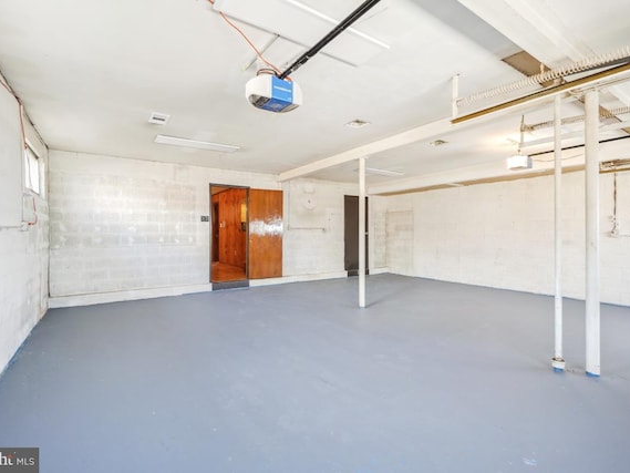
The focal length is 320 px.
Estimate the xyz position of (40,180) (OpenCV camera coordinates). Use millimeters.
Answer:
(-3904, -802, 4511)

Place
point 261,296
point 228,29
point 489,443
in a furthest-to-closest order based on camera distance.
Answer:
1. point 261,296
2. point 228,29
3. point 489,443

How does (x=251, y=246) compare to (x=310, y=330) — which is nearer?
(x=310, y=330)

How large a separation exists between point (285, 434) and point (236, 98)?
2910 mm

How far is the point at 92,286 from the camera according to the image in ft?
17.3

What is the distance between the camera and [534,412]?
206 cm

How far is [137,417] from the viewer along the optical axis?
6.62 feet

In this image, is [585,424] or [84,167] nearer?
[585,424]

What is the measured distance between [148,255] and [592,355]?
622 centimetres

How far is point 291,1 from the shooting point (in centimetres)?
175

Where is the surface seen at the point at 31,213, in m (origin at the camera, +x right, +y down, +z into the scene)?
(-3.27, -0.27, 3.66)

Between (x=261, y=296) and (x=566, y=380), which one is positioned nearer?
(x=566, y=380)

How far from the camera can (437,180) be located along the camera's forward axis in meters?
6.60

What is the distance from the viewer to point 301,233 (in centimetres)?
771

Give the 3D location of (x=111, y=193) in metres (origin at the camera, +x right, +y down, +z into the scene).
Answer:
(-3.52, -0.74, 5.47)

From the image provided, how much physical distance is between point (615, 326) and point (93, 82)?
637cm

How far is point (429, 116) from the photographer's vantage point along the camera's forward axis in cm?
358

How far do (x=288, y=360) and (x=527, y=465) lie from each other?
1870mm

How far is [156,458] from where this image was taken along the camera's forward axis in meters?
1.64

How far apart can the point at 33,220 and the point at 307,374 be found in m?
3.69

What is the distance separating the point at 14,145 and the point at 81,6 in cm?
195

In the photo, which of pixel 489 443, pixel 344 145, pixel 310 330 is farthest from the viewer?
pixel 344 145

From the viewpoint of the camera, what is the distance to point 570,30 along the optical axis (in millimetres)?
2046
